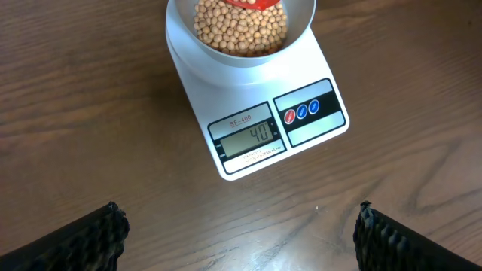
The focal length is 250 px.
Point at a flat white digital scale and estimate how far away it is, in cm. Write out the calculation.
Location: (207, 95)
Edge pixels: (187, 94), (323, 55)
Size in the image = √((323 − 187)² + (94 − 55)²) = 141 px
Physical size ≈ 15.1 cm
Depth = focal length × physical size ÷ size in the image = 250 × 15.1 ÷ 141 = 26.8 cm
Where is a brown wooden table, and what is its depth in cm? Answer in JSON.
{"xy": [75, 113], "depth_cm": 25.5}
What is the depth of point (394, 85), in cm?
29.4
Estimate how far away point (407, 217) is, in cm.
27.3
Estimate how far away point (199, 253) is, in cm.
24.7
